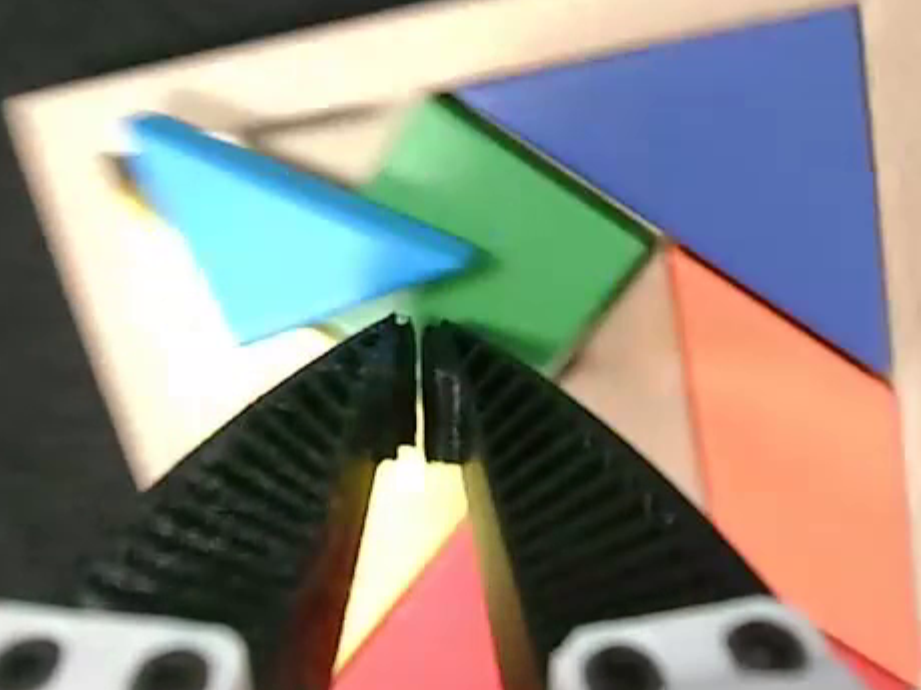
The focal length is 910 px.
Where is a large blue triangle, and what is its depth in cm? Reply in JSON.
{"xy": [729, 147], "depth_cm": 12.4}
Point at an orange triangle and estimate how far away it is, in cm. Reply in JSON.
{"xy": [779, 457], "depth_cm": 13.7}
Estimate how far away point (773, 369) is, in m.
0.13
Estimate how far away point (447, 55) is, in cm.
12.6
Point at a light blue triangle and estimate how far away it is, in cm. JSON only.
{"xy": [271, 239], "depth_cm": 12.8}
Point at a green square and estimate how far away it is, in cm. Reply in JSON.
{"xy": [519, 239], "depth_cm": 12.8}
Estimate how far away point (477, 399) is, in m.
0.12
